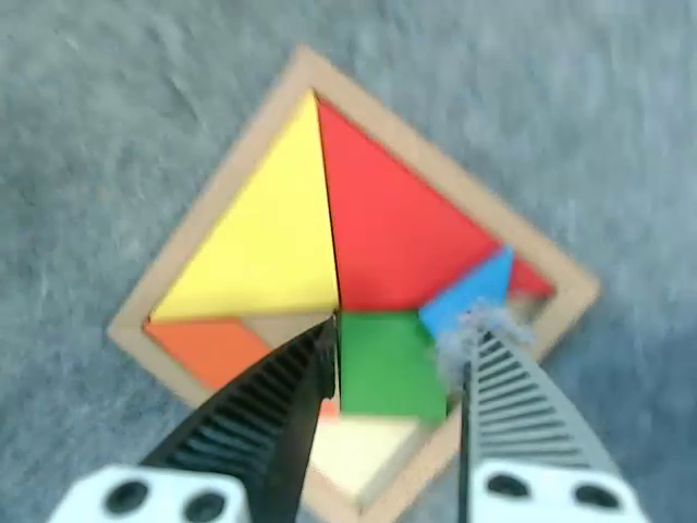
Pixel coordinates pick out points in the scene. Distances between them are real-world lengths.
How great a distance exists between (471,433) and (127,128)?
158mm

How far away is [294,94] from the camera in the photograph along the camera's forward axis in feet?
0.531

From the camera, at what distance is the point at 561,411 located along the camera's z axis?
0.090 meters

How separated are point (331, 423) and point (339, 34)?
0.136m

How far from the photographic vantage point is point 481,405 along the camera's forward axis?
9.3 centimetres

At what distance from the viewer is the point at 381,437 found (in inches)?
6.99

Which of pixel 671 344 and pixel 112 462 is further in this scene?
pixel 112 462

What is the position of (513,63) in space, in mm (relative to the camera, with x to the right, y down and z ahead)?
(54, -64, 161)

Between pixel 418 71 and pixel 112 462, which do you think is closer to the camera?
pixel 418 71

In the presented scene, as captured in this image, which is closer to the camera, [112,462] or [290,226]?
[290,226]

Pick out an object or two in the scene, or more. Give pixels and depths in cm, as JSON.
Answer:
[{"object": "square wooden tray", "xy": [132, 328], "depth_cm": 17.9}, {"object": "large red triangle", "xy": [403, 233], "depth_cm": 16.2}, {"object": "tilted blue triangle", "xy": [468, 292], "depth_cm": 15.4}, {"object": "green square", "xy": [387, 365], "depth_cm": 16.7}, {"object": "yellow triangle", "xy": [263, 241], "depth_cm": 16.9}]

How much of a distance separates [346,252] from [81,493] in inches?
4.21

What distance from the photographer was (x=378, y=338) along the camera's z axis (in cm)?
16.7

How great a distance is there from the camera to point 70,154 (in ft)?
0.601

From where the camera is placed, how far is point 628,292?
16.5cm

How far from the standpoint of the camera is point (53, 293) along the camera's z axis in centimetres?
19.0

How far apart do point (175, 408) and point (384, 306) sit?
91 mm

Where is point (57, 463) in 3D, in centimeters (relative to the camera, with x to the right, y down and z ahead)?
(-11.6, 8.0, 19.7)
